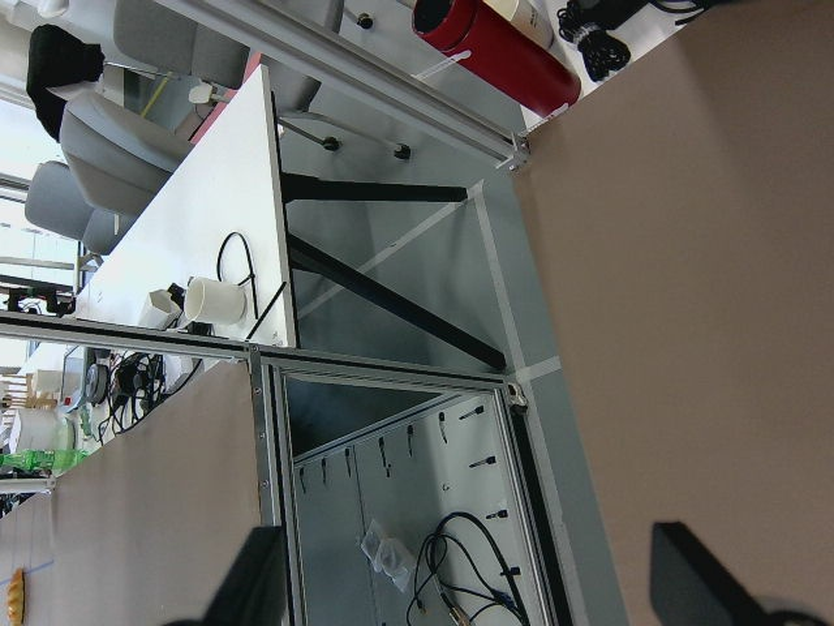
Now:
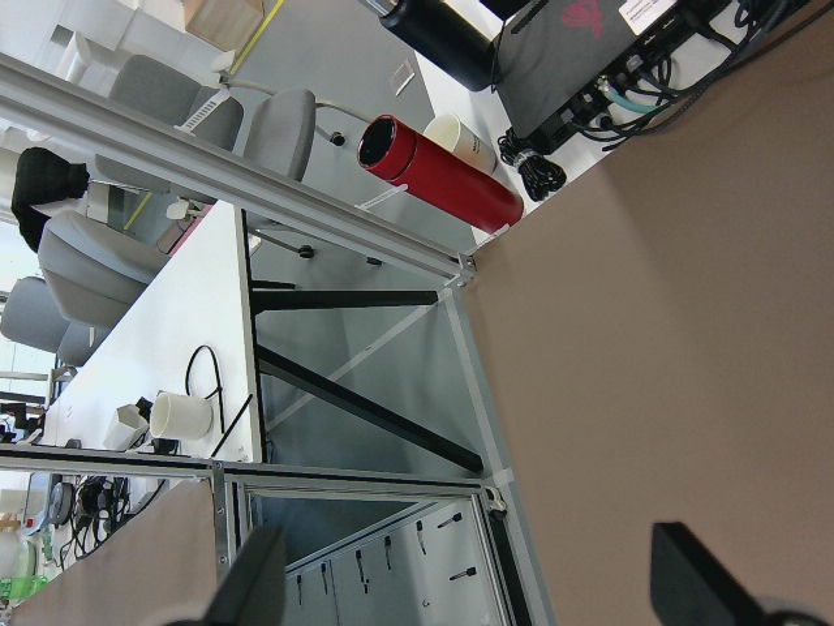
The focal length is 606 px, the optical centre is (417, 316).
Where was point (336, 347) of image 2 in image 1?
[361, 243]
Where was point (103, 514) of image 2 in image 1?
[140, 393]
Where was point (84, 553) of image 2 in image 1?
[122, 429]
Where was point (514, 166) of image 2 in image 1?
[573, 42]
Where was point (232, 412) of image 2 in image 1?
[265, 299]
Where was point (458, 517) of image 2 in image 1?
[479, 409]
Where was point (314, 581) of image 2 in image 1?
[338, 464]
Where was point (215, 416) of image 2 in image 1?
[248, 302]
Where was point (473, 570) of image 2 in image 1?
[493, 459]
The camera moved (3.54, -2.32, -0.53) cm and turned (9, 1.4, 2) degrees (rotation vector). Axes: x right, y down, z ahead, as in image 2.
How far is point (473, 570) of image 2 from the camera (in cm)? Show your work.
Match in image 1: (493, 459)
Lens distortion: small
With the camera's turn undone = (493, 459) rotated by (-9, -1.4, -2) degrees = (488, 561)
Disparity in x = 488 − 473 = 15 px
Pixels from centre = 488 − 417 = 71 px
Depth = (focal length × move right − pixels from centre × move ahead) ÷ disparity = (606 × 3.54 − 71 × (-0.53)) ÷ 15 = (2145.24 − (-37.63)) ÷ 15 = 2182.87 ÷ 15 = 145.5 cm
